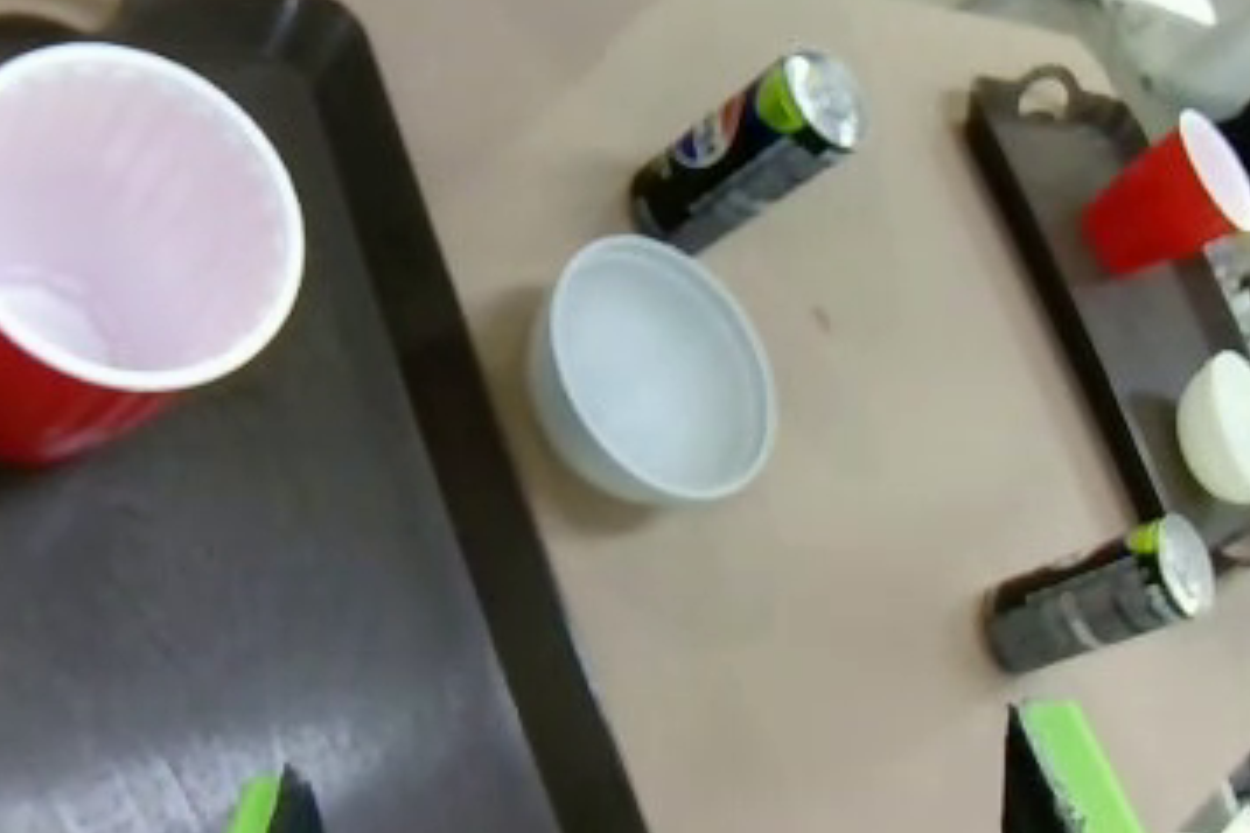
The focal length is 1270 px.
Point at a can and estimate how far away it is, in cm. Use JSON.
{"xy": [796, 120], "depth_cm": 52.7}
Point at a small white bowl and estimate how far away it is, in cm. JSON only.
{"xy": [649, 365], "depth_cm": 54.8}
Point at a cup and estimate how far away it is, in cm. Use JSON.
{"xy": [120, 215], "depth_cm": 36.9}
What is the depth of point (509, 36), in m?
0.609
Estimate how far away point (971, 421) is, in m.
0.707
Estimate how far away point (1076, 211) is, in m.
0.922
